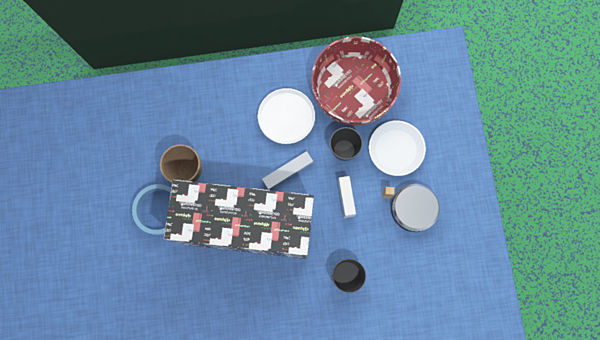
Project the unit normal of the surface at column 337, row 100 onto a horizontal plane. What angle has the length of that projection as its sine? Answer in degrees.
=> 0°
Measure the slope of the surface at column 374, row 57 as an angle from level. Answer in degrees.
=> 71°
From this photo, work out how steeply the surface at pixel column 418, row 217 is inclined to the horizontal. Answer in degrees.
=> 0°
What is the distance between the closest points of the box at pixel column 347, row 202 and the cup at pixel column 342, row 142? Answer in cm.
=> 2.9 cm
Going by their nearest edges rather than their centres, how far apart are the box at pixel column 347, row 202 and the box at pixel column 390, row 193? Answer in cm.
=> 5.7 cm
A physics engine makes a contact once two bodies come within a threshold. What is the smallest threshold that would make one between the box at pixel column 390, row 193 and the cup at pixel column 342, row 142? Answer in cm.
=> 7.5 cm
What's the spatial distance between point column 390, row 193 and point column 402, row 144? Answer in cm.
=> 11.6 cm
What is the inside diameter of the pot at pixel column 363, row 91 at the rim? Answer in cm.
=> 15.7 cm
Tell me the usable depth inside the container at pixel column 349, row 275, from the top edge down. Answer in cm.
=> 6.2 cm
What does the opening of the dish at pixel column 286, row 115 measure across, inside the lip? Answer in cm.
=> 10.5 cm
